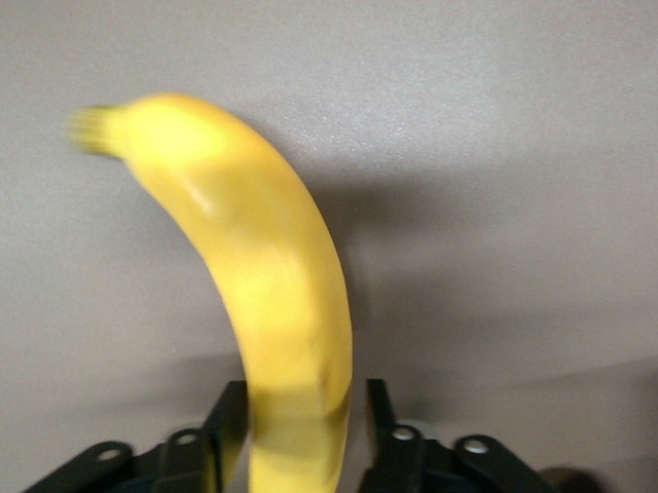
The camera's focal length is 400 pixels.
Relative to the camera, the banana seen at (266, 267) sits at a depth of 116 mm.
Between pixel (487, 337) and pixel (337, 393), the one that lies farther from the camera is pixel (487, 337).
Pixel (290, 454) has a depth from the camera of 136 mm.
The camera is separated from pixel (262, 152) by 118 mm.
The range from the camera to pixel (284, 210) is 115 mm.
